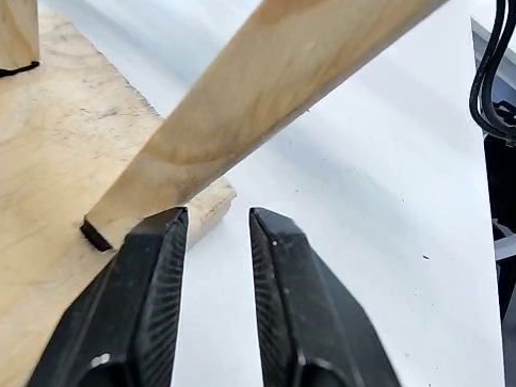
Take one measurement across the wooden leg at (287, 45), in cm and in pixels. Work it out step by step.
Physical span ≈ 2.2 cm
Edge pixels: (259, 8), (324, 93)
Apparent span = √((324 − 259)² + (93 − 8)²) = 107 px
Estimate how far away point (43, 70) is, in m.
0.163
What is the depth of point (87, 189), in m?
0.137
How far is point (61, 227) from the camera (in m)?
0.124
